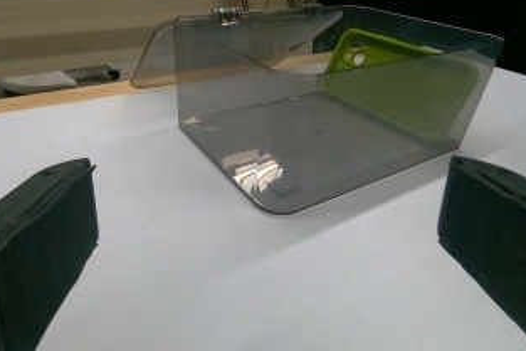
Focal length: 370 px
**Question:** Give me the depth of the box. No need to be exact. Answer in a sentence.
**Answer:** In this image, the depth of the box is roughly 206 mm.

**Question:** Before I do anything, I need to know how wide the box is. No need to be exact. Answer in a sentence.
**Answer:** The true width of the box is 254 mm.

